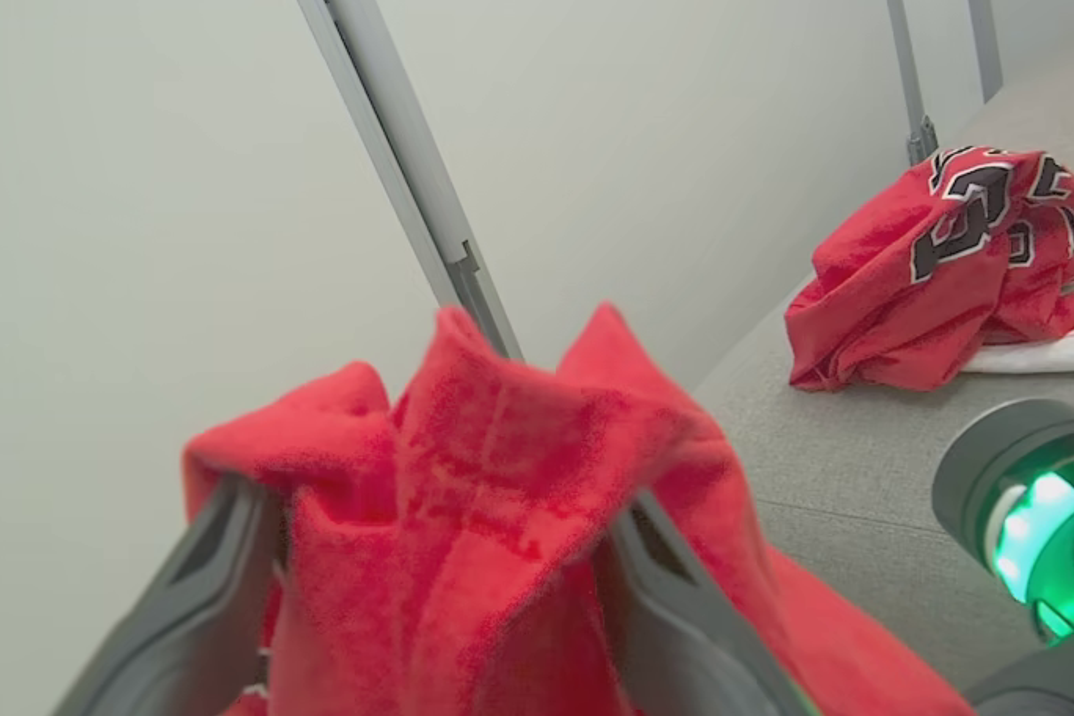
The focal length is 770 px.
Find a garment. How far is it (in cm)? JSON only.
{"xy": [961, 286], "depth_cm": 44.9}
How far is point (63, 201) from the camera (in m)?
0.567
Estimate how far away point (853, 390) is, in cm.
53.8
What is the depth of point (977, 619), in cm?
41.5
